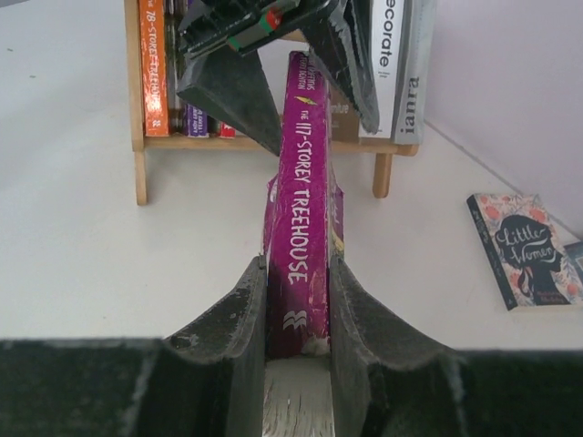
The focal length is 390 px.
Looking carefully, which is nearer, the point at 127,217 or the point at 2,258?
the point at 2,258

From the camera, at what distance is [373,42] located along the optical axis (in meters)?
0.442

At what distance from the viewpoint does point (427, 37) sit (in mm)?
470

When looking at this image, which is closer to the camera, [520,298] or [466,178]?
[520,298]

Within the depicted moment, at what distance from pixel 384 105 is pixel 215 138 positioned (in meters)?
0.205

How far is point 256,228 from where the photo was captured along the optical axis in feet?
1.723

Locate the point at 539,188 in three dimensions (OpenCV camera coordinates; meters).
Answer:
(0.463, -0.055, 0.713)

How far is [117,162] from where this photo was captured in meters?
0.522

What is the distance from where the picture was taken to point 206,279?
0.470 metres

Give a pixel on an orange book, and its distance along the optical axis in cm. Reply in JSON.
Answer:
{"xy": [152, 64], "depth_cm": 40.1}

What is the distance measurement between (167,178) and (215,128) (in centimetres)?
12.3

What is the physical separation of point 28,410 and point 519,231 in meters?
0.707

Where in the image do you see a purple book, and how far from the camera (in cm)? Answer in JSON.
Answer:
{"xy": [300, 200], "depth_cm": 14.8}

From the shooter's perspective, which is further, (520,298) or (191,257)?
(520,298)

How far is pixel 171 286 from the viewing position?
455 millimetres

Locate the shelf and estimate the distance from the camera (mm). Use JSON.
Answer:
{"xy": [189, 141], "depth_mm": 442}

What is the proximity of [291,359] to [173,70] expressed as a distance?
37.7 cm

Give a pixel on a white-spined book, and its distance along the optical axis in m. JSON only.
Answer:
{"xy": [387, 55], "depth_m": 0.453}

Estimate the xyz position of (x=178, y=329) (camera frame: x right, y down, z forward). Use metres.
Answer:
(-0.124, 0.121, 0.432)

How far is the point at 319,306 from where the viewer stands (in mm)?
123

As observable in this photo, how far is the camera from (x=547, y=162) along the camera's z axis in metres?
0.678
